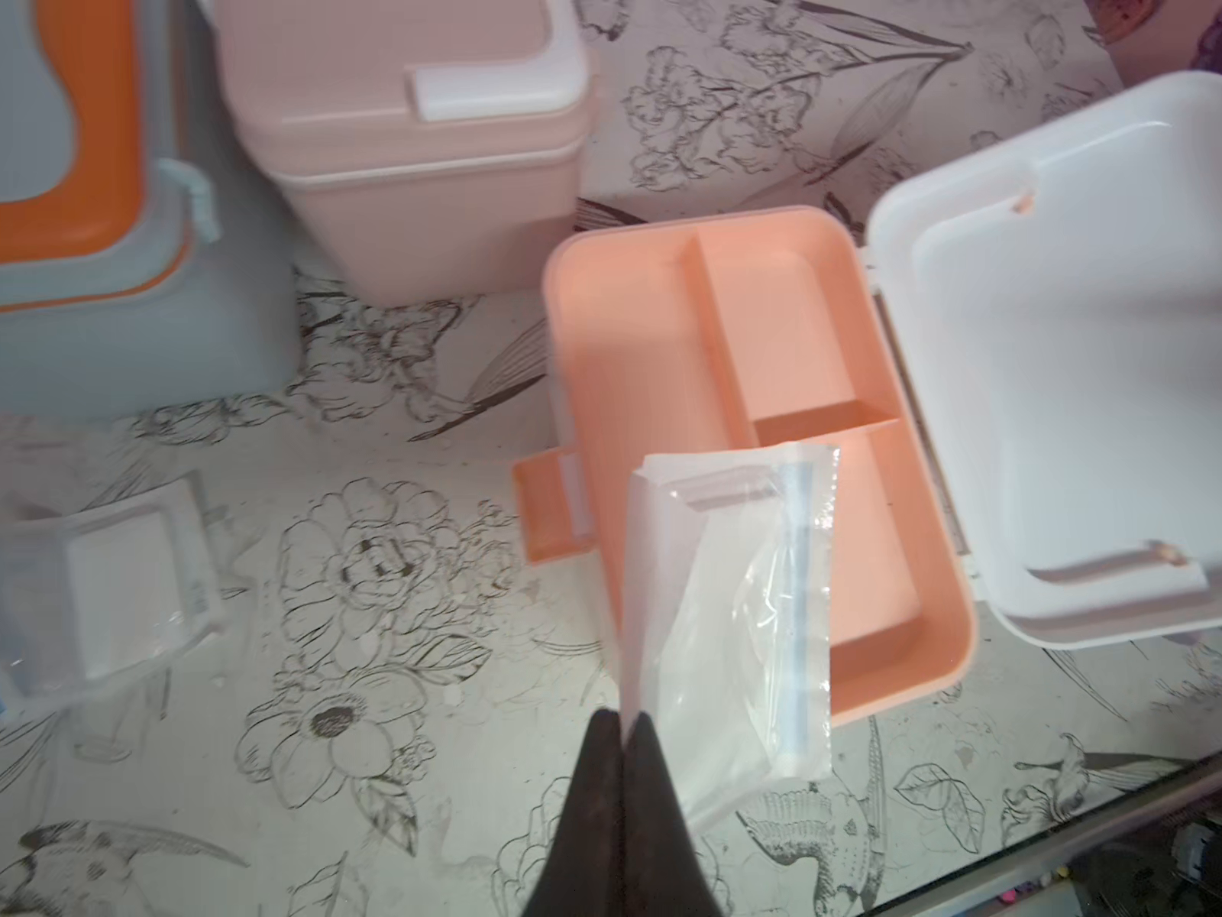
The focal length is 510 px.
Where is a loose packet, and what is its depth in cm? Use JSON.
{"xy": [97, 587], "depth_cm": 28.1}
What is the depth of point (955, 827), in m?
0.337
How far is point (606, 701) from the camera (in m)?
0.318
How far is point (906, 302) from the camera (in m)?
0.259
